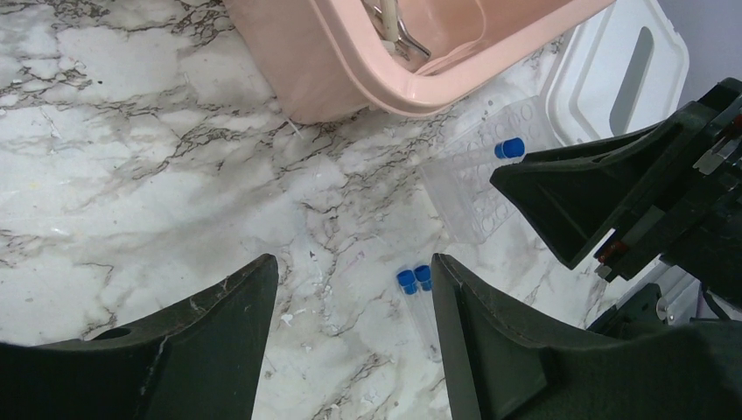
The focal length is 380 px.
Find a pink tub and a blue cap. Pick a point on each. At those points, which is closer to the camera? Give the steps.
Pink tub: at (333, 73), depth ≈ 16.1 cm
Blue cap: at (511, 149), depth ≈ 25.2 cm
Comparison: 16.1 < 25.2
Closer: pink tub
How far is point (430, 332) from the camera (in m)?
0.317
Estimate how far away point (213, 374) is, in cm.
8.5
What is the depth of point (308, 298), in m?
0.267
